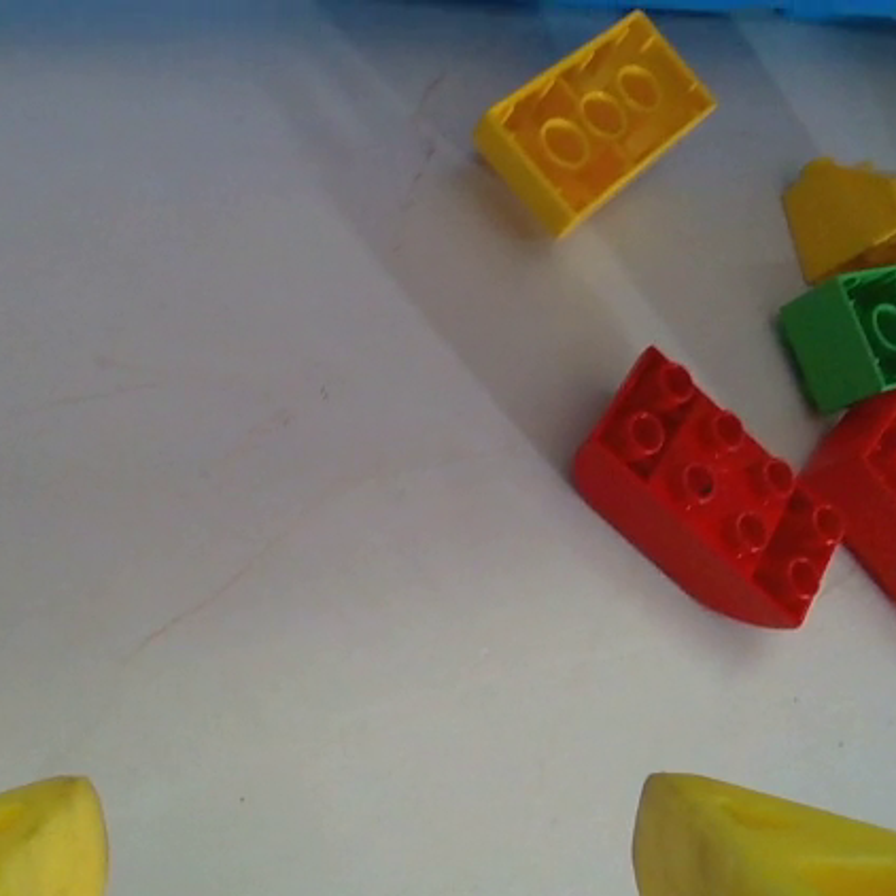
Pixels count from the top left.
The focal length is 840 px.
If this image were projected onto a thin translucent screen, which side of the yellow lego at pixel column 593, row 122 would the green brick at pixel column 875, row 330 seem to be on, right or left, to someone standing behind the screen?

left

If the green brick at pixel column 875, row 330 tows the yellow lego at pixel column 593, row 122 behind it, which way is the pair heading in the image, right or left?

right

